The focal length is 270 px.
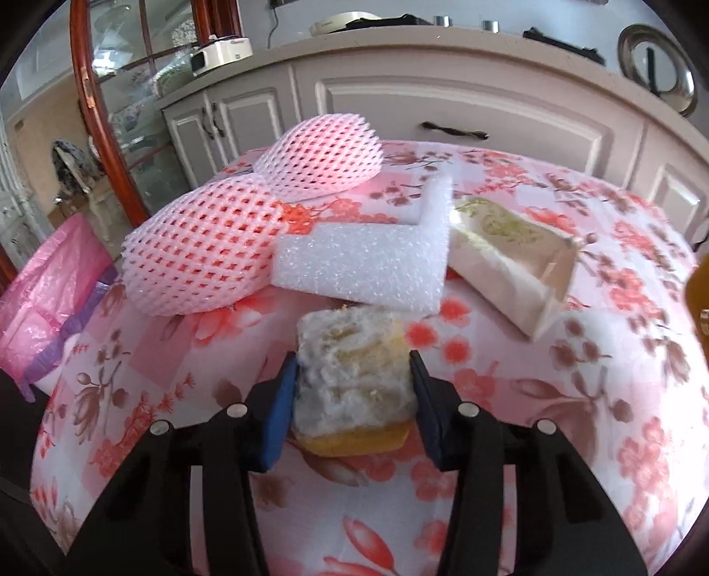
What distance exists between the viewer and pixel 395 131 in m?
0.492

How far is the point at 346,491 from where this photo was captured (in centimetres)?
9.6

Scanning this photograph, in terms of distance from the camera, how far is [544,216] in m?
0.213

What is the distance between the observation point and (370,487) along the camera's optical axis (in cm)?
9.7

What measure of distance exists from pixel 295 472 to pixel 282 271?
9.7cm

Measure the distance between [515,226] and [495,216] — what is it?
1.4 cm

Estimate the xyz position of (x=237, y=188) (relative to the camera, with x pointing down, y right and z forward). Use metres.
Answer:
(-0.062, -0.071, 0.147)

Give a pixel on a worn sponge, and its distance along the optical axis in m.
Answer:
[352,385], 0.100 m

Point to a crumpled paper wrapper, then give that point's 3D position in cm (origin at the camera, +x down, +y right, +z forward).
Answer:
[510, 261], at (-1.7, 8.9, 13.8)

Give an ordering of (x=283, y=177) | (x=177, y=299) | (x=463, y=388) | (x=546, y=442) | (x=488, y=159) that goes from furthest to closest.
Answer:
(x=488, y=159), (x=283, y=177), (x=177, y=299), (x=463, y=388), (x=546, y=442)

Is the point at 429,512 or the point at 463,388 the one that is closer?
the point at 429,512

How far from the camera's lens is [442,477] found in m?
0.095

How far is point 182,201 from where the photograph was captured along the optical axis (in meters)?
0.145

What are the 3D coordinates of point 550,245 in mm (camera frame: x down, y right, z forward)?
(-26, 110, 124)

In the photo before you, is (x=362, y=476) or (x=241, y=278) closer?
(x=362, y=476)

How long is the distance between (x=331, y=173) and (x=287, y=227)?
106mm

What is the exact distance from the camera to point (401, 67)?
375 mm

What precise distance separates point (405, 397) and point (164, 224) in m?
0.163

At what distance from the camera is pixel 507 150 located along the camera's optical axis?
40.1 centimetres
